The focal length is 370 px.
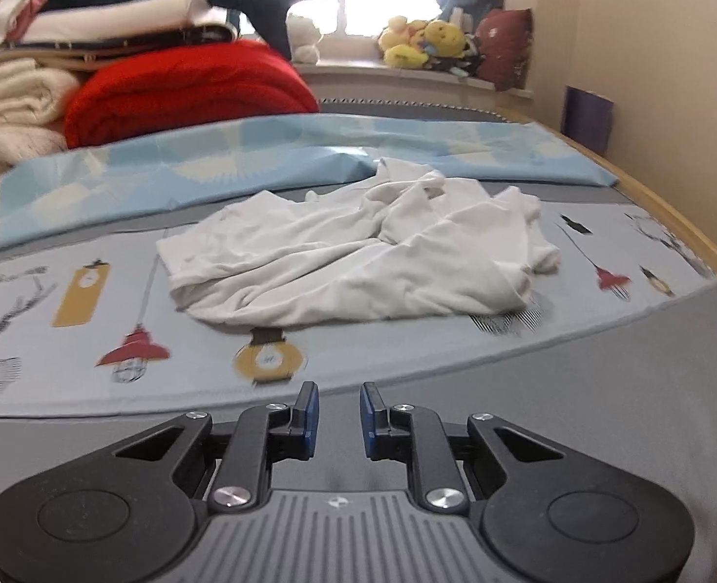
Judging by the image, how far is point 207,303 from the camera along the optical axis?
372 mm

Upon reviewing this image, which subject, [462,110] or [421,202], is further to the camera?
[462,110]

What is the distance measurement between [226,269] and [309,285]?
9.9 centimetres

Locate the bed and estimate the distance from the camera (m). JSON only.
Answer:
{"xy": [571, 396], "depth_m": 0.303}

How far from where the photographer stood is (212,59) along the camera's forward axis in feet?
1.998

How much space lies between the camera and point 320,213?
0.533 meters

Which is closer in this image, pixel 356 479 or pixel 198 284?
pixel 356 479

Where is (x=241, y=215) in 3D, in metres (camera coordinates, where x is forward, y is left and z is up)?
(0.527, 0.176, 0.116)

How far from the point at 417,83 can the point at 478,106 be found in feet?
0.954

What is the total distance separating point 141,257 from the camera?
1.416 feet

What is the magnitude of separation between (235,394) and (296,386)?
0.173ft

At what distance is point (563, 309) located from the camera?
1.330 feet

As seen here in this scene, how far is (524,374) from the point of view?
324 millimetres

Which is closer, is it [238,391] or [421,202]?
[238,391]

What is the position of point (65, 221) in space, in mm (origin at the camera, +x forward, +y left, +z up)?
(479, 509, 129)

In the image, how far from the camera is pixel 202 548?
4.3 centimetres

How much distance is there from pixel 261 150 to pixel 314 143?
11.3 centimetres

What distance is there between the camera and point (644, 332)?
0.382m
